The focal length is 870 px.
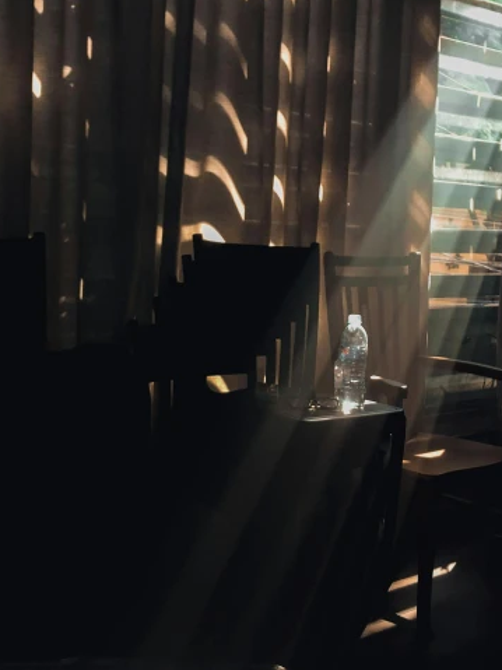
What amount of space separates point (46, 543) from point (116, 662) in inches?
14.0

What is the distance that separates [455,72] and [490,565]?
6.01 ft

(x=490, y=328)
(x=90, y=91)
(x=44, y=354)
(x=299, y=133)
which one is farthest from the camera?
(x=490, y=328)

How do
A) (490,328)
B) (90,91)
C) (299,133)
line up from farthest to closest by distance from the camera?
(490,328)
(299,133)
(90,91)

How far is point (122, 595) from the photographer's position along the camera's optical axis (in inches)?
80.4

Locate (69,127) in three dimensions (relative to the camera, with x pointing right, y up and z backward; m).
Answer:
(-0.46, 0.53, -2.23)

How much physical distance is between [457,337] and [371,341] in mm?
869

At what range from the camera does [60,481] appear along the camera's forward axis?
1836 mm

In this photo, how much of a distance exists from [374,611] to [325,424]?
69cm

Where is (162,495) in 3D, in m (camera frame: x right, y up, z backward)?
(-0.24, -0.43, -2.31)

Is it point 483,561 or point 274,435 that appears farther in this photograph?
point 483,561

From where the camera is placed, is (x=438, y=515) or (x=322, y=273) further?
(x=322, y=273)

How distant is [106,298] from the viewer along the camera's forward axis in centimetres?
234

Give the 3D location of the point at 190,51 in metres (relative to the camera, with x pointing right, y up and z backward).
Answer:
(-0.17, 0.78, -2.42)

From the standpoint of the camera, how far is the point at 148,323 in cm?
241

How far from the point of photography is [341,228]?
281 centimetres

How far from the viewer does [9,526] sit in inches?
67.5

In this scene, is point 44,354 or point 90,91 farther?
point 90,91

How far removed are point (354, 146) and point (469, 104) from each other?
0.79 metres

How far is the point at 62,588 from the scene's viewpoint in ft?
5.94

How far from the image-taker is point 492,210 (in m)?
3.54

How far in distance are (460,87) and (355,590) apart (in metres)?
2.00

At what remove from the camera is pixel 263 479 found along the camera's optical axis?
2.19 metres
